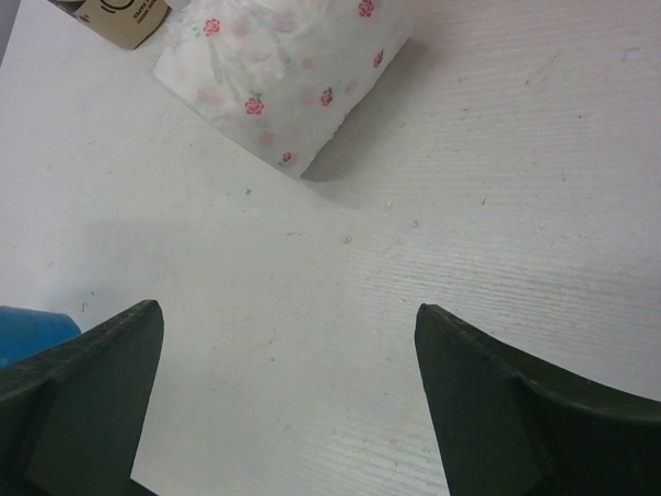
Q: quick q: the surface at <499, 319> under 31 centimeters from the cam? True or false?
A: true
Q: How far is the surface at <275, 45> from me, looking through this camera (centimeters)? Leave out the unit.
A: 23.6
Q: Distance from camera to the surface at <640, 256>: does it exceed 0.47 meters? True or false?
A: false
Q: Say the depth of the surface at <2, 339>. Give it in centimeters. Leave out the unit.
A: 34.5
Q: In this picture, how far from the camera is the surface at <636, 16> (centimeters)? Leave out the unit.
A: 24.2
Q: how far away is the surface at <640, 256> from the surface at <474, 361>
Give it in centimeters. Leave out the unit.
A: 15.6
